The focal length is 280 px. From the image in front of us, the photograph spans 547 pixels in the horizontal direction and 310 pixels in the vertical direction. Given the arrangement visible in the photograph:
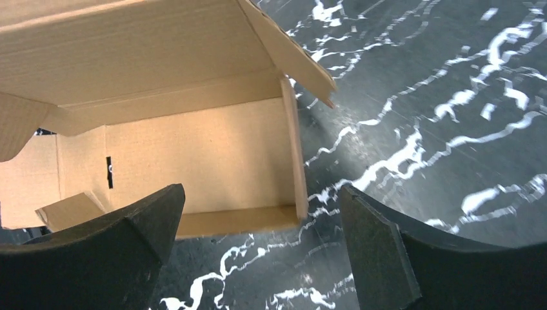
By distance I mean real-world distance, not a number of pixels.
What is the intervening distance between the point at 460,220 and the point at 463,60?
0.117m

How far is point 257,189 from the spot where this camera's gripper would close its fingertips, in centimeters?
8.3

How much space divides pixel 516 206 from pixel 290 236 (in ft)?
0.537

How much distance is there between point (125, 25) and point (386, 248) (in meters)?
0.128

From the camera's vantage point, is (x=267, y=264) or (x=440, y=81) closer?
(x=440, y=81)

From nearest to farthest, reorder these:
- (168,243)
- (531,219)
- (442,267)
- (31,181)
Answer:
(442,267)
(168,243)
(531,219)
(31,181)

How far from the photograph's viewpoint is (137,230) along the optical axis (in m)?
0.098

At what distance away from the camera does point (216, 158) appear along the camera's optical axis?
238 millimetres

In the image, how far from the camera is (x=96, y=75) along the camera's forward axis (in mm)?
154

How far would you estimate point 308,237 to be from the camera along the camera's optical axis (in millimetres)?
224

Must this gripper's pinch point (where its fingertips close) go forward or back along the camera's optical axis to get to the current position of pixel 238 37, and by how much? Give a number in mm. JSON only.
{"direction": "back", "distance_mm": 20}

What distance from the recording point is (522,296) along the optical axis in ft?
0.149

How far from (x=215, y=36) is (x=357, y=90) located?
0.128 metres

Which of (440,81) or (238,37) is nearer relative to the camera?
(238,37)

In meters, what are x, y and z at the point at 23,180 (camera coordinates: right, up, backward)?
(-0.253, -0.023, -0.280)

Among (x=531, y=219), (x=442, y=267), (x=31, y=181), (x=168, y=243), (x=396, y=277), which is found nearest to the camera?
(x=442, y=267)

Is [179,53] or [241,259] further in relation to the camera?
[241,259]

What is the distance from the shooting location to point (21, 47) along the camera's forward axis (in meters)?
0.120

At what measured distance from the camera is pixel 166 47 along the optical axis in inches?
5.18

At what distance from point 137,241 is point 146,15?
8.4cm

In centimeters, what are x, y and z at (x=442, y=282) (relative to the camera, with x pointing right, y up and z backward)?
(3.7, -2.7, -6.0)

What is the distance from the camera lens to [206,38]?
0.416 feet

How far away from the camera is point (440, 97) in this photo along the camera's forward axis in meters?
0.205

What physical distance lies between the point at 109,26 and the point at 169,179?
157 mm

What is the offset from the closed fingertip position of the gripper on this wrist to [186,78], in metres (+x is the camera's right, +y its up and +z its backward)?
(-0.046, 0.066, -0.022)

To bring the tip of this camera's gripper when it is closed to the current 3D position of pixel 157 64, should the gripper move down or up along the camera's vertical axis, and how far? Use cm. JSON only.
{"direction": "up", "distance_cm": 6.7}

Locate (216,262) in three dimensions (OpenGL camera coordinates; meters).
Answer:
(-0.050, -0.090, -0.240)
